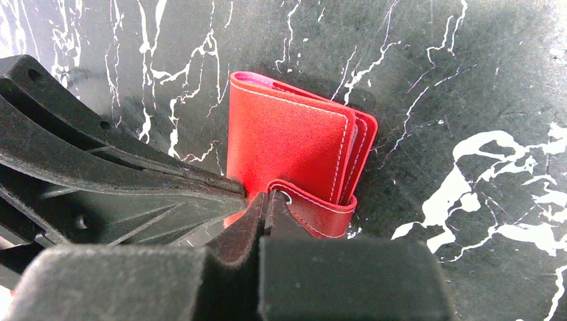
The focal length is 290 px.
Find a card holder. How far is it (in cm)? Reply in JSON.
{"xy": [301, 137], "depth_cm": 13.3}
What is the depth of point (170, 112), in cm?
21.2
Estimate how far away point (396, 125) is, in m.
0.126
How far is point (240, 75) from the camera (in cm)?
15.2
